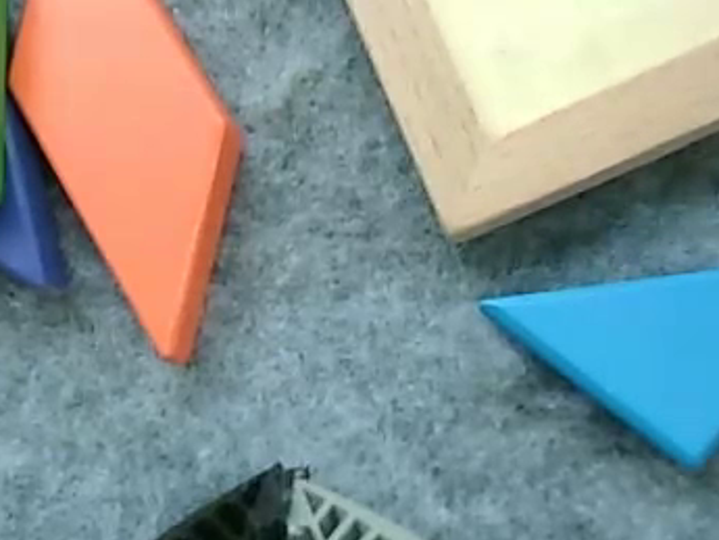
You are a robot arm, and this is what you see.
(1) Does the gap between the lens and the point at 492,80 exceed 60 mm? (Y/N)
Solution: Y
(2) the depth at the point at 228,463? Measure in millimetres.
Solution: around 129 mm
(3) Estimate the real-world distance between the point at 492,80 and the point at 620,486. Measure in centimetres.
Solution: around 5.5 cm
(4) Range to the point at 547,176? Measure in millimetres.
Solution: around 122 mm
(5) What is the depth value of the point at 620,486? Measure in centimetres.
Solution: around 12.0 cm
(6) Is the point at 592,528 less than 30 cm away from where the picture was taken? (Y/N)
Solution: Y
